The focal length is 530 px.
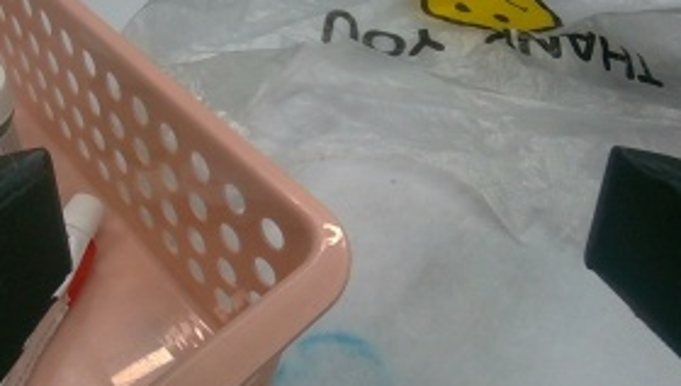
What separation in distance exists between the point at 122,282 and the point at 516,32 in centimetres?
29.9

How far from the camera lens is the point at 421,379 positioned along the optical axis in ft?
0.609

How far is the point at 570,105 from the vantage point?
1.047 ft

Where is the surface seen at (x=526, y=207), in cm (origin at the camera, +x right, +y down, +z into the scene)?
(8.8, 0.7, 25.8)

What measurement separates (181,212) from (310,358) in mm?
67

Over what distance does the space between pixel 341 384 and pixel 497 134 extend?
16.9 centimetres

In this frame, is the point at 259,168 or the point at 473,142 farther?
the point at 473,142

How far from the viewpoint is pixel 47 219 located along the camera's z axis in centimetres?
7.4

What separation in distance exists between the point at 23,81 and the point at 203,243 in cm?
12.9

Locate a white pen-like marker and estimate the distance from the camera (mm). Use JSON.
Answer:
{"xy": [83, 217], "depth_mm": 183}

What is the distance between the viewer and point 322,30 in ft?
1.075

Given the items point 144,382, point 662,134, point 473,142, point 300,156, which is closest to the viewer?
point 144,382

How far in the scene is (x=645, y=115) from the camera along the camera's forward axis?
32.6cm

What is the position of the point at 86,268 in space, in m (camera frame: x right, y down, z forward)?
(-0.090, 0.027, 0.180)

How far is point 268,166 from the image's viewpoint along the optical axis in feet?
0.419

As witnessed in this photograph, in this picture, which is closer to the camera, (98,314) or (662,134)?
(98,314)

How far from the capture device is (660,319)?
3.00 inches

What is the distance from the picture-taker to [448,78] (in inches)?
12.28
